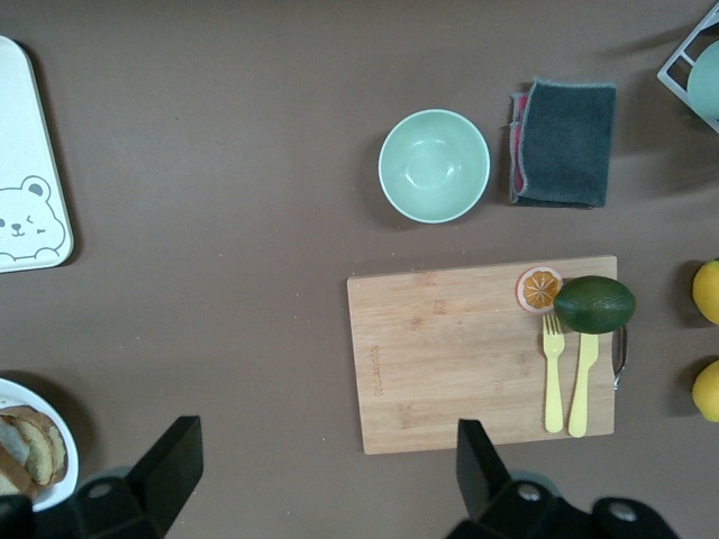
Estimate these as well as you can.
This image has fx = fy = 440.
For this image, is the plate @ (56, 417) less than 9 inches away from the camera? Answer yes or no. no
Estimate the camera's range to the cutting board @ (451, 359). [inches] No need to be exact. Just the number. 21
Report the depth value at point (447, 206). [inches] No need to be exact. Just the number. 19
